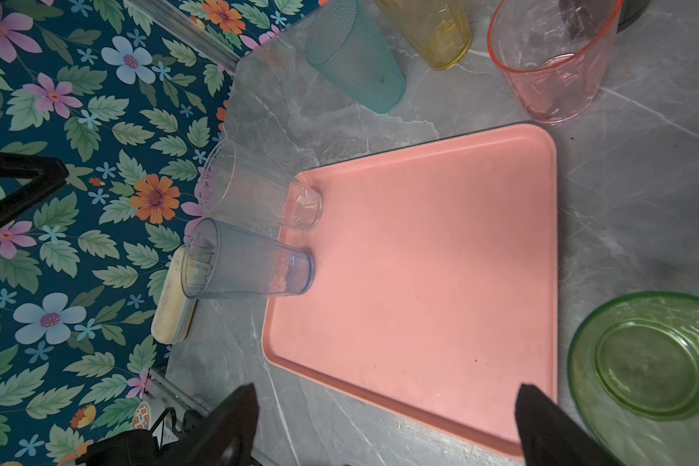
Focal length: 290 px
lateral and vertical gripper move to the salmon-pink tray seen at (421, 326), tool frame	right: 4.4 centimeters; down: 12.6 centimeters
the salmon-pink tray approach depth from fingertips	17.0 centimeters
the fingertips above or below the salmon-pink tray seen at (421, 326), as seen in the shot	below
